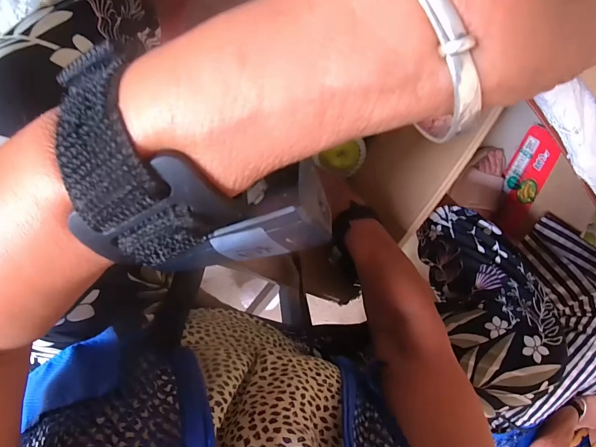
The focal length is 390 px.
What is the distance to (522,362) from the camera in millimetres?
323

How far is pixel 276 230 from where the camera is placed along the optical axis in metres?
0.123

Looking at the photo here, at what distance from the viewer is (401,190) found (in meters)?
0.499

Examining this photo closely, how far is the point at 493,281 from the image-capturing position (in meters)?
0.394

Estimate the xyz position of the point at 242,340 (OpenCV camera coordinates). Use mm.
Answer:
(-46, 101, 320)

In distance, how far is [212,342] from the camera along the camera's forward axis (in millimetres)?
305

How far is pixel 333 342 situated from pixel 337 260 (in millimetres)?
129

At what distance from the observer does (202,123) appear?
0.223 ft

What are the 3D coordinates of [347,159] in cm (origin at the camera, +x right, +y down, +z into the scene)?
(7.9, -9.9, 59.9)

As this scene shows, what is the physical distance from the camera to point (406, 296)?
33.9 cm

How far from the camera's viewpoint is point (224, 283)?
2.552ft

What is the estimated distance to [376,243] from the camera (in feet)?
1.310

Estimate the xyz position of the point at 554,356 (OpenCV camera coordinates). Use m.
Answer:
(0.267, 0.140, 0.316)
